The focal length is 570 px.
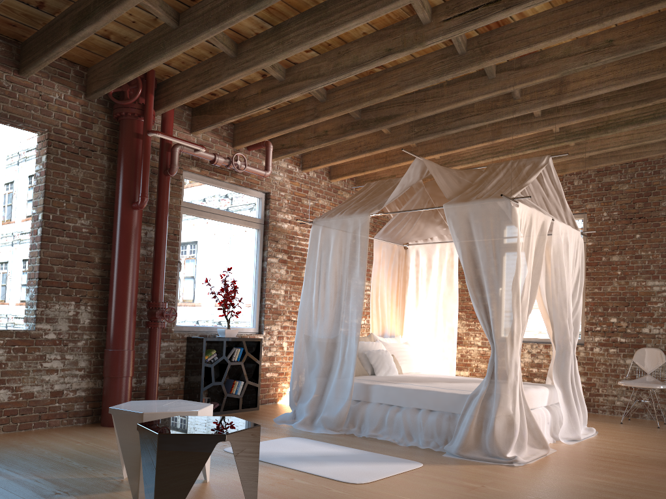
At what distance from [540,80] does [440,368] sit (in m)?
3.46

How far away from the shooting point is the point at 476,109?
627 cm

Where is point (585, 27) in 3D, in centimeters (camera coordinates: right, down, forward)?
(190, -167, 441)

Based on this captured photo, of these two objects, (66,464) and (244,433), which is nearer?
(244,433)

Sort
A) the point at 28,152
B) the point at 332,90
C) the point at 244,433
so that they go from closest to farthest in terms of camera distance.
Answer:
the point at 244,433 < the point at 332,90 < the point at 28,152

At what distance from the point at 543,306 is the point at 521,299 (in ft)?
4.96

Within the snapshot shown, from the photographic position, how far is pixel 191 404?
3628 millimetres

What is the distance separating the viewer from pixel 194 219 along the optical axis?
21.8 ft

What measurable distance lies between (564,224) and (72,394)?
4.94 m

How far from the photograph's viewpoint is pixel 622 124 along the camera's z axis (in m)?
6.36

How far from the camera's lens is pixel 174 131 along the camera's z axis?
6436 millimetres

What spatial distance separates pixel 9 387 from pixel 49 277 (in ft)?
3.31

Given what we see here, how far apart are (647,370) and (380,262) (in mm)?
3518

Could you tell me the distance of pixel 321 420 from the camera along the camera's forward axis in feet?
17.6

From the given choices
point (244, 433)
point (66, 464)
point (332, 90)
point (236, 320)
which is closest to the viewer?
point (244, 433)

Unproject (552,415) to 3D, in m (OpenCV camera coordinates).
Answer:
(2.15, 1.62, 5.40)

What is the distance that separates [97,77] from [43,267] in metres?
1.82

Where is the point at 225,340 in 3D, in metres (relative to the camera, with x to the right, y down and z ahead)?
(-1.19, 1.01, 6.37)

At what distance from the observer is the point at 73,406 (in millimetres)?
5377

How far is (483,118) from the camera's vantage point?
6195 mm

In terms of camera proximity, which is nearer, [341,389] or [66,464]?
[66,464]

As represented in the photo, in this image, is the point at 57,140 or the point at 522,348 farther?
the point at 522,348

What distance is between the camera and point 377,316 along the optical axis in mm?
6915
